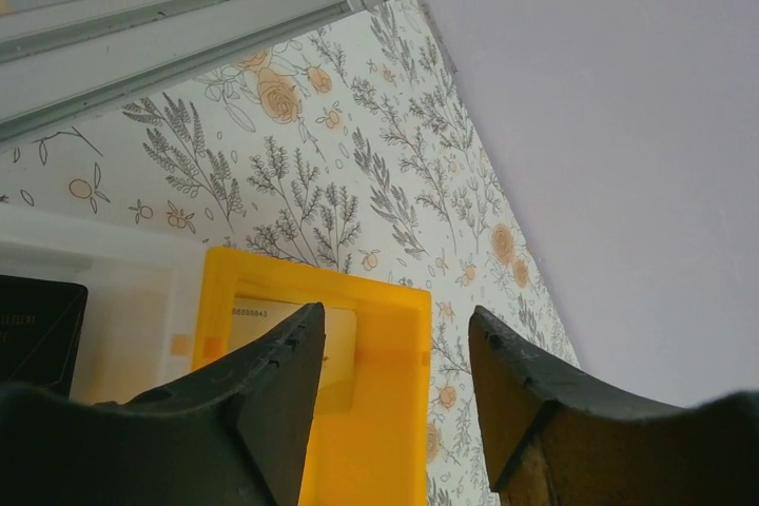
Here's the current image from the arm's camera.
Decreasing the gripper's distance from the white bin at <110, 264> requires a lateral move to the left.
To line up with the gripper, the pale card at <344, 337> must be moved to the right in this image.
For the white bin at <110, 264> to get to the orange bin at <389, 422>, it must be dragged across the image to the right.
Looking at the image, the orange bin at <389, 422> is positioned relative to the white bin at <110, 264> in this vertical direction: down.
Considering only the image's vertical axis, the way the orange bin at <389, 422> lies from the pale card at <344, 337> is down.
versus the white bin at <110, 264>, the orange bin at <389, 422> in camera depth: farther
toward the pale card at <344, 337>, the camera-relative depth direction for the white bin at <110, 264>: farther
